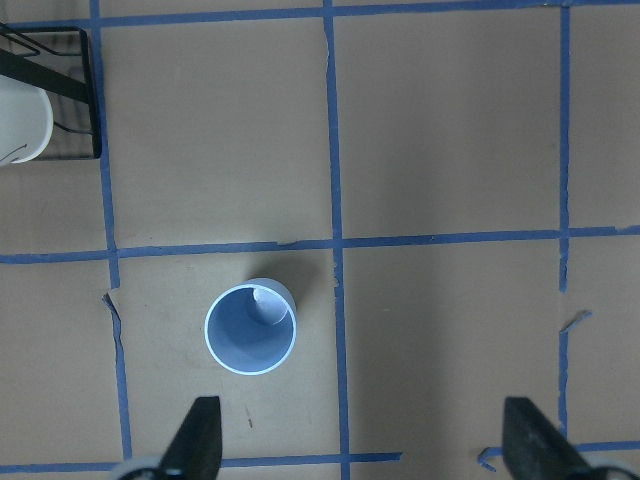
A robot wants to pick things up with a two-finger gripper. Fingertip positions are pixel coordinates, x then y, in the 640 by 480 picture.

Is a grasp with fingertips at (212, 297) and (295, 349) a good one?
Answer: Yes

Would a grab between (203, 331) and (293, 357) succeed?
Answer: Yes

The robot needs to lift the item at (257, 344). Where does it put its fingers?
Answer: [[211, 299], [298, 345]]

